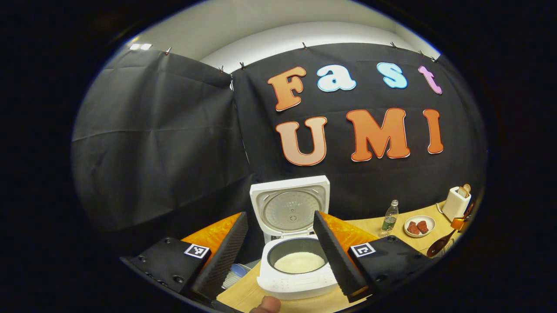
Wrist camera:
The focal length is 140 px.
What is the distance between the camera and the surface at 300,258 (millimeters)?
381

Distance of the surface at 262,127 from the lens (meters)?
0.969

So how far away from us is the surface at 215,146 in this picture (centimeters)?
77.4

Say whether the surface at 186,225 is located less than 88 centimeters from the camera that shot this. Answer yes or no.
Yes.

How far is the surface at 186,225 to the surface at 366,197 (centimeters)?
94.1

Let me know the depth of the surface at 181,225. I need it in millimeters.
464

